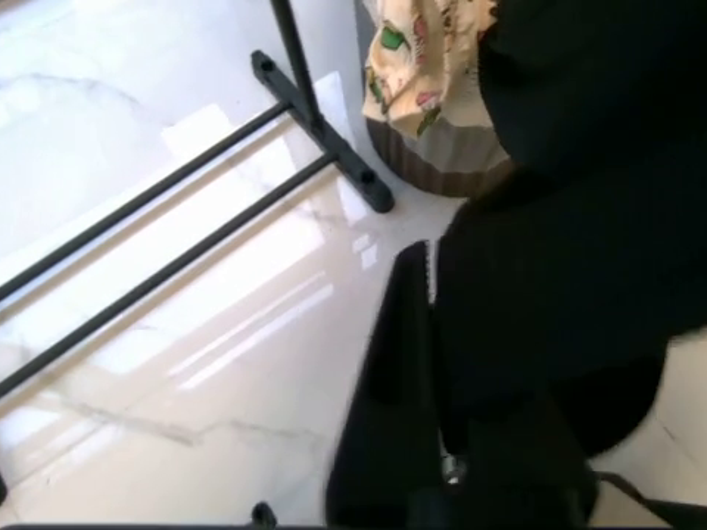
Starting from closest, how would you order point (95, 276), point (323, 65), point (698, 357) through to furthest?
point (698, 357)
point (95, 276)
point (323, 65)

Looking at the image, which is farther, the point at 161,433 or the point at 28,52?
the point at 28,52

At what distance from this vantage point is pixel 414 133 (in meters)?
0.452

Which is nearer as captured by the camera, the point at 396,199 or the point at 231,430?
the point at 231,430

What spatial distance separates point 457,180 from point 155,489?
62.1cm

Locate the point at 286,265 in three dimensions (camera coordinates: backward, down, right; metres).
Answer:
(-0.784, 0.002, -0.106)

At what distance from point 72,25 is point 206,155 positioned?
0.454 metres

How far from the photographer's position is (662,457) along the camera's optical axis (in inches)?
25.46

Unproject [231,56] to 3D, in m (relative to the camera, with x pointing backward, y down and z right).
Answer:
(-0.946, -0.403, -0.233)

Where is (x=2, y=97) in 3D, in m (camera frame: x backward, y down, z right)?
(-0.943, -0.313, -0.653)

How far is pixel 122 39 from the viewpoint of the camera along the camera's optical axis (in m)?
0.979

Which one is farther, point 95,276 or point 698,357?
point 95,276

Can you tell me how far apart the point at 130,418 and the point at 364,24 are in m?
0.633

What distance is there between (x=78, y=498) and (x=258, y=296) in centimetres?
36.6

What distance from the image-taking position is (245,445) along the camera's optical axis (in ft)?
2.267

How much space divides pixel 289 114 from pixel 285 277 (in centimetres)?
31.3

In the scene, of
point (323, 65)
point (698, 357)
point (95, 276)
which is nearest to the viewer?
point (698, 357)

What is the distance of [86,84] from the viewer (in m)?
0.943

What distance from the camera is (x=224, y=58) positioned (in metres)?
0.946

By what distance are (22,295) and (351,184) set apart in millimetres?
553

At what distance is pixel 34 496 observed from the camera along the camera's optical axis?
2.266ft

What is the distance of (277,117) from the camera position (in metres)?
0.875

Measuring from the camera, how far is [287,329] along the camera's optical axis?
0.747 meters
